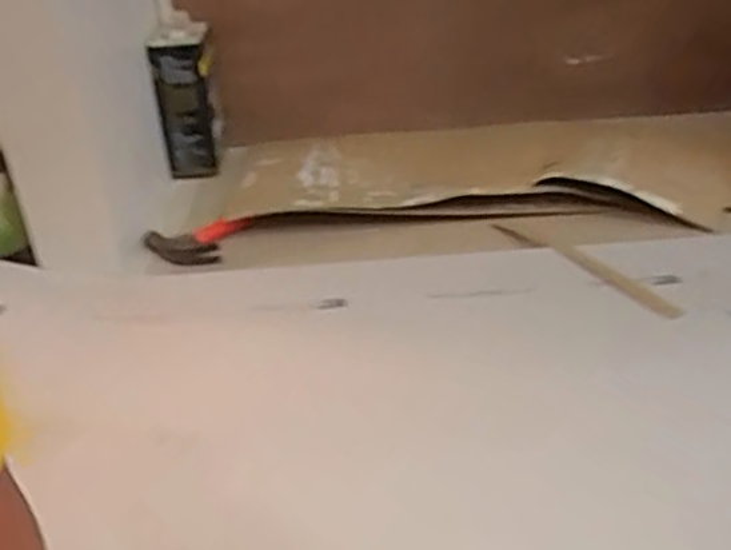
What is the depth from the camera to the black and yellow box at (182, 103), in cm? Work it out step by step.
Edge pixels: (174, 44), (194, 177)
Physical span across the line of sight ≈ 23.6 cm
Apparent span = √((194 − 174)² + (177 − 44)²) = 134 px
Focal length ≈ 760 px
Depth = focal length × physical span ÷ apparent span = 760 × 23.6 ÷ 134 = 133.9 cm
